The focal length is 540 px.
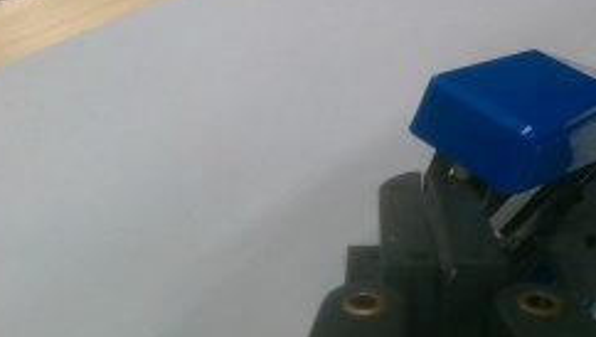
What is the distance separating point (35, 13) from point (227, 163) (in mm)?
192

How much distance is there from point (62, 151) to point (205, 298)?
0.09 meters

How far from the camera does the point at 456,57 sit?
232 mm

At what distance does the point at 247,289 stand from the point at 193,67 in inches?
4.53

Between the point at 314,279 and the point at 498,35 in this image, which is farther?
the point at 498,35

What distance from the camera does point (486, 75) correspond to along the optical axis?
90 mm

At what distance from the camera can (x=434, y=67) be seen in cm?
22.9

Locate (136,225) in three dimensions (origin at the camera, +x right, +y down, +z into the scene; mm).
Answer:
(-53, 19, 187)

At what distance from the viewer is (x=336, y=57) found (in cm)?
23.9

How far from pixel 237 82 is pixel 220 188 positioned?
0.06 m

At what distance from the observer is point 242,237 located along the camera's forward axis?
17.9 cm

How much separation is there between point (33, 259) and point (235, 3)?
0.510 feet

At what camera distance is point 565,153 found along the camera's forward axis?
0.09 meters

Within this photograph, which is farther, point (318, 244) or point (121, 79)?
point (121, 79)

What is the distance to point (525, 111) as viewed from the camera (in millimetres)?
82

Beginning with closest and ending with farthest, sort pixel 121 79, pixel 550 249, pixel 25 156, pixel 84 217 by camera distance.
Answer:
1. pixel 550 249
2. pixel 84 217
3. pixel 25 156
4. pixel 121 79

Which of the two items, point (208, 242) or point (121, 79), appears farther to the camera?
point (121, 79)

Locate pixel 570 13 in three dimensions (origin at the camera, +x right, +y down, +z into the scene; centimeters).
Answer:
(13.3, -7.7, 24.9)

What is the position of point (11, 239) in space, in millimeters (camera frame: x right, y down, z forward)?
(-93, 24, 187)

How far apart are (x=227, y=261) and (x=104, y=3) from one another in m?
0.22

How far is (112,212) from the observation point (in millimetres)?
191

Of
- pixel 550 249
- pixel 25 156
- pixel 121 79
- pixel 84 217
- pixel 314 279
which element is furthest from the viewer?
pixel 121 79

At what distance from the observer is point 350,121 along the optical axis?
0.21 meters
